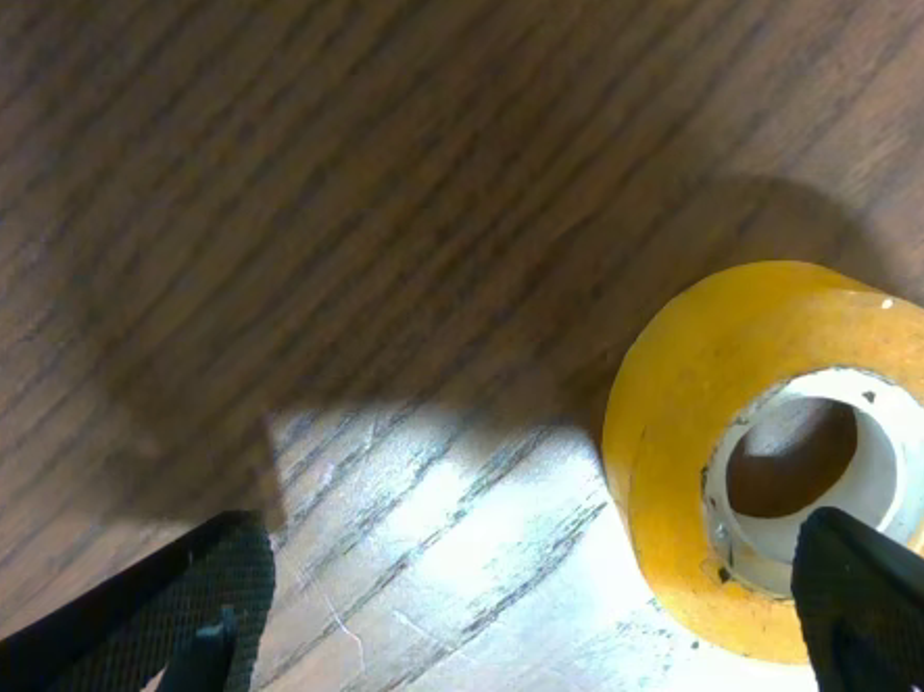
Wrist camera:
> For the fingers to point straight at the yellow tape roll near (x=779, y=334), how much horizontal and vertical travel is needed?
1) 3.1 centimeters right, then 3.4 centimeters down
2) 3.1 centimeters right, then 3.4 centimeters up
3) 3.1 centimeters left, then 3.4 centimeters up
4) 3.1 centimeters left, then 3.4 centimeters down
2)
